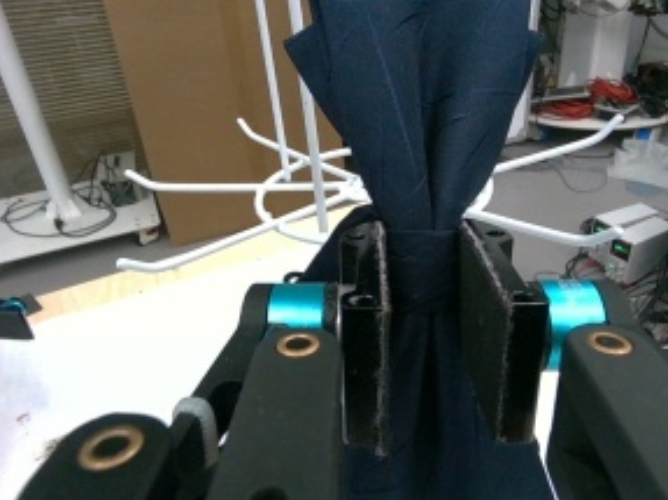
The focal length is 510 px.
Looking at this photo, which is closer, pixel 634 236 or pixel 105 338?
pixel 105 338

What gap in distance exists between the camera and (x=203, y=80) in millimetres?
1811

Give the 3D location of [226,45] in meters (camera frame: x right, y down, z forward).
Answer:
(-0.369, -0.713, 1.780)

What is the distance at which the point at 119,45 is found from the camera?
5.518ft

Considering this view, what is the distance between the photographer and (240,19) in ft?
5.774

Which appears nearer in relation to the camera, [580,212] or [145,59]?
[145,59]

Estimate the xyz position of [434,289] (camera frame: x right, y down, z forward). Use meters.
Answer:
(0.021, 0.008, 0.104)

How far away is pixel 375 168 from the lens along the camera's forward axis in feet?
0.334

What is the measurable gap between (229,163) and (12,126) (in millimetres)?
1134

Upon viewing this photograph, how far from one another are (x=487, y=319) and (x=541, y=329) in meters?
0.011

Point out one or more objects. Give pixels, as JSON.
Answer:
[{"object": "bow tie", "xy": [424, 143]}]

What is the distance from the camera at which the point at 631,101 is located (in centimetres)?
245.8

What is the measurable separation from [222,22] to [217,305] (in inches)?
59.44

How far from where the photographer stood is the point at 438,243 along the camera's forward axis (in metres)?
0.101

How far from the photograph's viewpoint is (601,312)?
76mm

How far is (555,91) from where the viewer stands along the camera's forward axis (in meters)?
2.663

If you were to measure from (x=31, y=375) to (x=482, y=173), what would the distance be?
1.523ft

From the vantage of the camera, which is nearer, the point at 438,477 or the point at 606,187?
the point at 438,477
